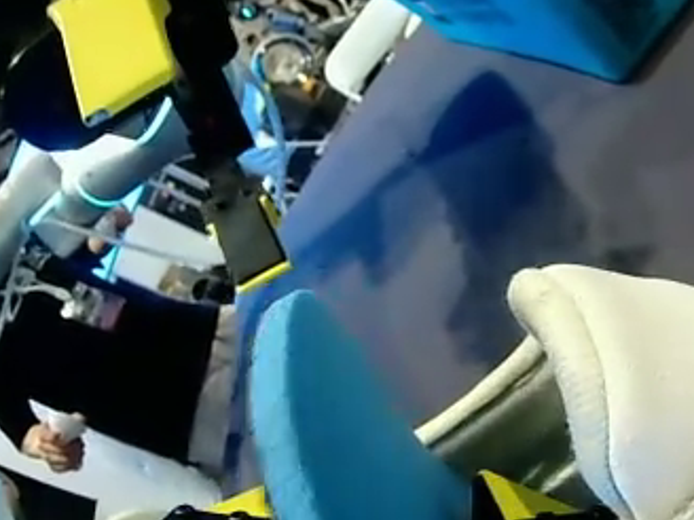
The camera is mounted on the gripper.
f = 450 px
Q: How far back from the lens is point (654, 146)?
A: In camera coordinates, point (654, 146) has a depth of 18.6 cm.
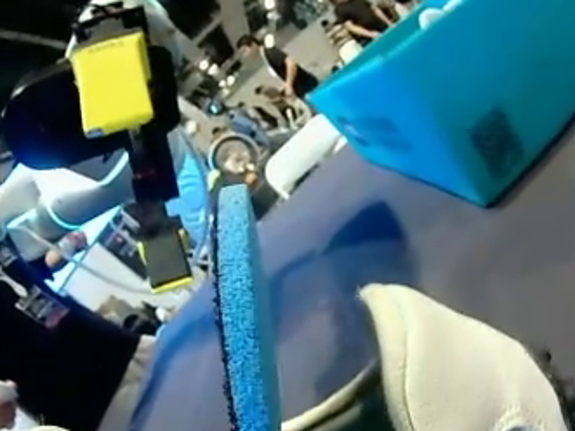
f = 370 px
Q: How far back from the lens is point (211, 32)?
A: In camera coordinates, point (211, 32) has a depth of 595.0 cm.
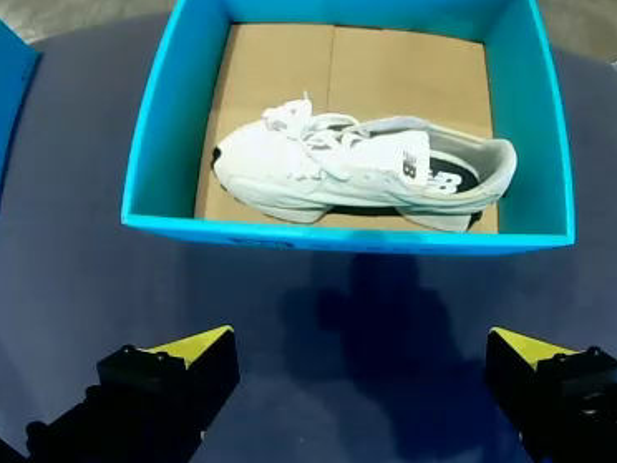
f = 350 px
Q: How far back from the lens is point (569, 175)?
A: In camera coordinates, point (569, 175) has a depth of 23.6 cm.
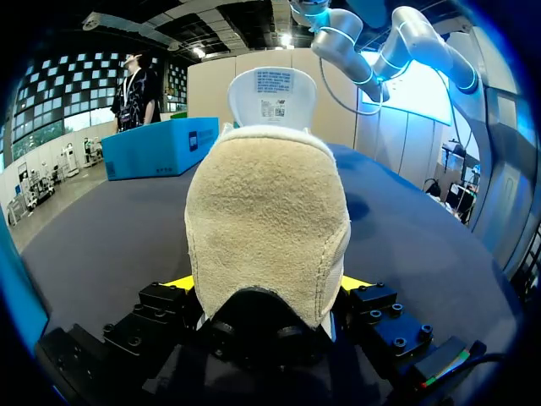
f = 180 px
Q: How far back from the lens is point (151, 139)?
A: In camera coordinates, point (151, 139) has a depth of 34.6 cm.
